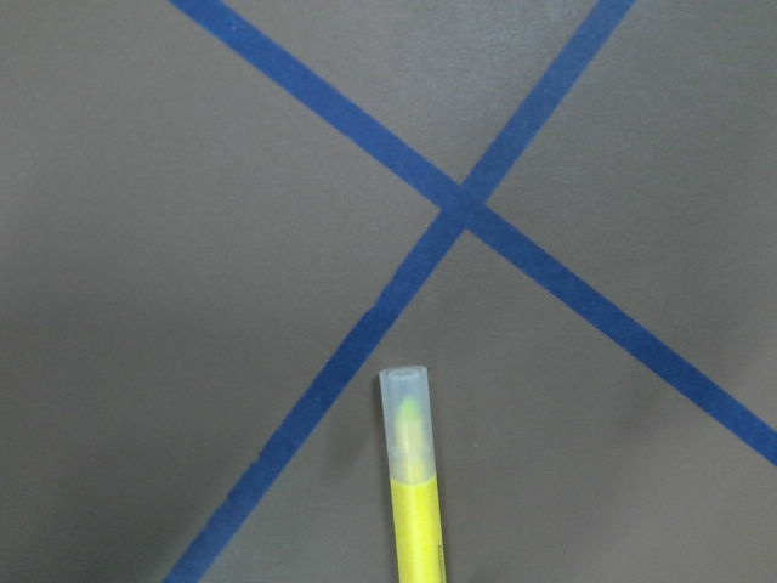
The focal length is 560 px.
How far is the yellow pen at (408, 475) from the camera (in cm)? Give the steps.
True span ≈ 1.5 cm
Edge pixels: (390, 477), (436, 473)
Span in pixels = √((436 − 390)² + (477 − 473)²) = 46 px
Depth = focal length × true span / span in pixels = 560 × 1.5 / 46 = 18.3 cm
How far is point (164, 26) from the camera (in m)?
0.176
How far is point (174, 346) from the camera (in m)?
0.183
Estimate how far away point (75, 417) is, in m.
0.183
